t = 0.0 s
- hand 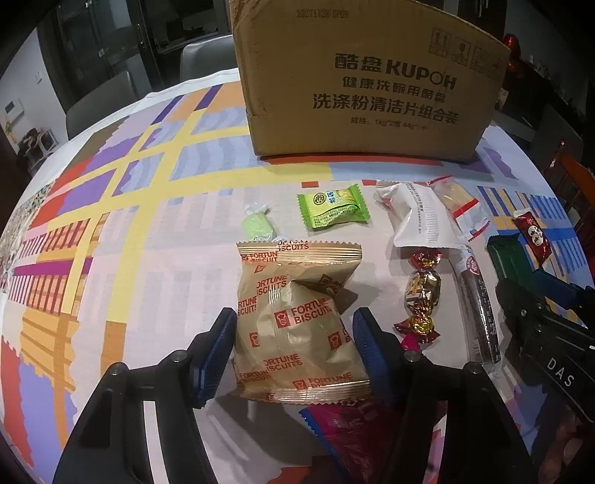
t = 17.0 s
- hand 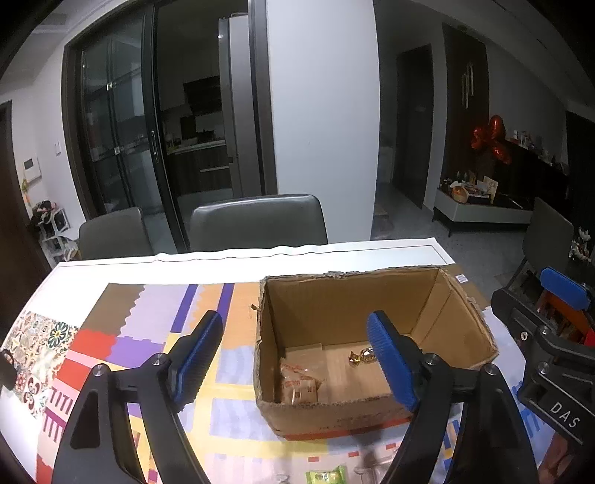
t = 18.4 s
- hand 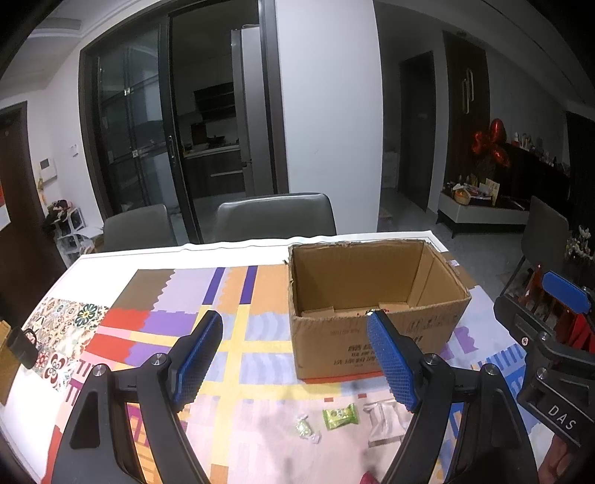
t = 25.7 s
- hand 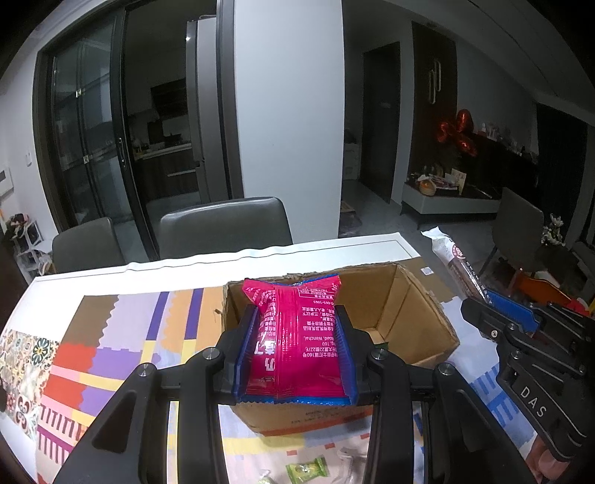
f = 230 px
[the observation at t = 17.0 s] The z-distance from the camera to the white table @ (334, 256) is 550 mm.
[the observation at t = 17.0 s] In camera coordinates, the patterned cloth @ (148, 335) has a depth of 358 mm.
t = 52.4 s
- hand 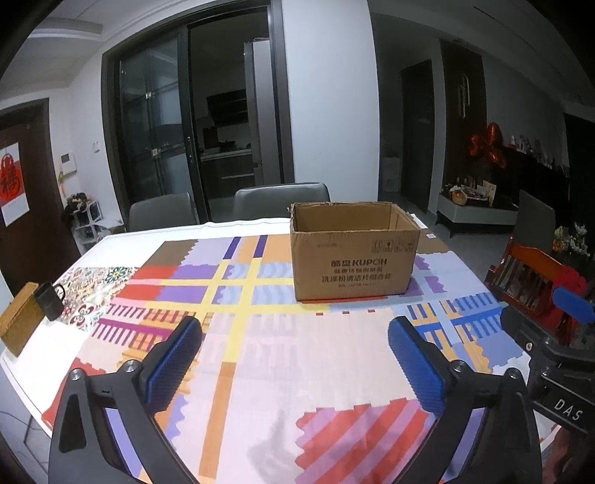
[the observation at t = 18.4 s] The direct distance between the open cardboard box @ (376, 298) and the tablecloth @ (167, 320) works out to 430 mm.
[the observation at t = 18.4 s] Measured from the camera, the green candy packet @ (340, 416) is 246 mm away.
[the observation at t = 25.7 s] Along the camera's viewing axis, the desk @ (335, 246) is 608 mm out.
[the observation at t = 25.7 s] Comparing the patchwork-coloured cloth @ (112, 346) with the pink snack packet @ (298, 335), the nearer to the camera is the pink snack packet.
